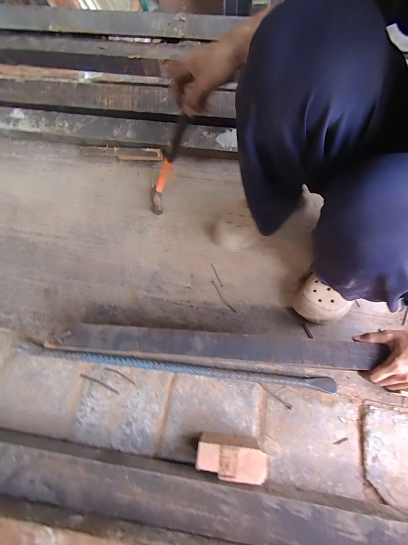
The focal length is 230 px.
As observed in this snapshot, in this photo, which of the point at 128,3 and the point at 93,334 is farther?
the point at 128,3

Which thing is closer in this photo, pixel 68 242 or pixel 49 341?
pixel 49 341

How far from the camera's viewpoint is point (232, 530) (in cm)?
36.9

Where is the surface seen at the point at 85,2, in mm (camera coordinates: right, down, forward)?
(-336, -771, 701)

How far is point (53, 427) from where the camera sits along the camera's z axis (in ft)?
1.665

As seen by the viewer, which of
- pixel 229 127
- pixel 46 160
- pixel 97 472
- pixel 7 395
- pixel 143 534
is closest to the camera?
pixel 143 534

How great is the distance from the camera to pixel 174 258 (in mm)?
644

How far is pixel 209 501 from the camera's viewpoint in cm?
38.5

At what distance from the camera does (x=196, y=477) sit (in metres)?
0.397

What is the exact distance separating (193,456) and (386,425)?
1.299 feet

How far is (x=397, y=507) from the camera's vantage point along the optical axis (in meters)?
0.406

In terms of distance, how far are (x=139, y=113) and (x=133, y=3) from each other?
516 millimetres

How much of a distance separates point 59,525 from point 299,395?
18.48 inches

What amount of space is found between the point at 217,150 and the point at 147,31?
35.2 centimetres

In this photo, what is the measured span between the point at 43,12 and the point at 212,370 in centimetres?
103.4

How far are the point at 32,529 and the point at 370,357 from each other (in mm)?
610

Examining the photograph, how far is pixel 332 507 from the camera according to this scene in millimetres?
365

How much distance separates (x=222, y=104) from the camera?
0.657 metres

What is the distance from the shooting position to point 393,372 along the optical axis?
1.226 ft

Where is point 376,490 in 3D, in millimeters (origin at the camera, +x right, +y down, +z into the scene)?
(326, 411, 422)

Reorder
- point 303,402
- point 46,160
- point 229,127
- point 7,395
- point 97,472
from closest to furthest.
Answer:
1. point 97,472
2. point 303,402
3. point 7,395
4. point 229,127
5. point 46,160

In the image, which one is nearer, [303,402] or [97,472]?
[97,472]

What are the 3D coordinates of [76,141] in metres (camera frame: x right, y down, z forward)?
(-0.419, -0.432, 0.799)
